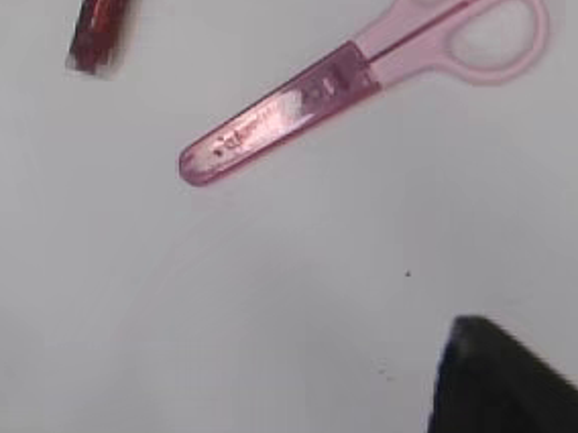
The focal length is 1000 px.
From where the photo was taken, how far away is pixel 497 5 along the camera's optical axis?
12.38 inches

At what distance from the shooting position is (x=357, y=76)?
315 millimetres

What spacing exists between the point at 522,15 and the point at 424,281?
0.287ft

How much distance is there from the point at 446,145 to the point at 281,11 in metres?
0.067

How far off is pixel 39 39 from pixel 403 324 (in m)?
0.152

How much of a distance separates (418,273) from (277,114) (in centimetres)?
6.6

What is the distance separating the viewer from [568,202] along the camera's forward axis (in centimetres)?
31.4

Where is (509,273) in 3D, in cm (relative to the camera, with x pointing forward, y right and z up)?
(31.6, 6.6, -1.7)

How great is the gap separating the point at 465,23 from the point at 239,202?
3.56 inches

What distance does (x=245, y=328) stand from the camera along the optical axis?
32.4 centimetres

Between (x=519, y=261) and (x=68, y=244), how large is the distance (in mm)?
144

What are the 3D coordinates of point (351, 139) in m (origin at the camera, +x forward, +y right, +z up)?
(0.320, 0.020, 0.025)

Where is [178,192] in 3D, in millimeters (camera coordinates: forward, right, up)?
(326, -36, 8)

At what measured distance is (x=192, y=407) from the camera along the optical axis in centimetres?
32.6

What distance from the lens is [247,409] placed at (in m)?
0.325

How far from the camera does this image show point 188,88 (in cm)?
32.5

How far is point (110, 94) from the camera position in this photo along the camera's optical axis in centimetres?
32.8

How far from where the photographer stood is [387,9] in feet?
1.045
